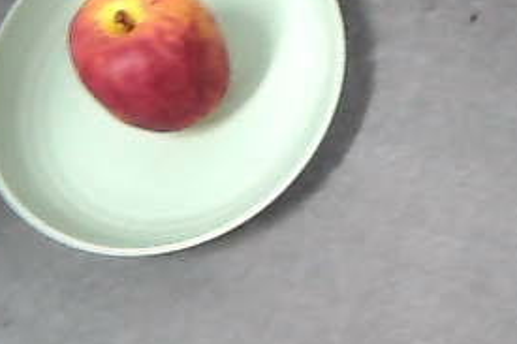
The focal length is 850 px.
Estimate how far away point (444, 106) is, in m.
0.439
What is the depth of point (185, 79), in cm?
40.7
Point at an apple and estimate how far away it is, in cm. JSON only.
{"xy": [145, 40], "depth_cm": 39.2}
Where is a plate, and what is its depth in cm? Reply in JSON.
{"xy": [111, 188], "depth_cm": 45.3}
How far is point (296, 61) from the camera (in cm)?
45.3
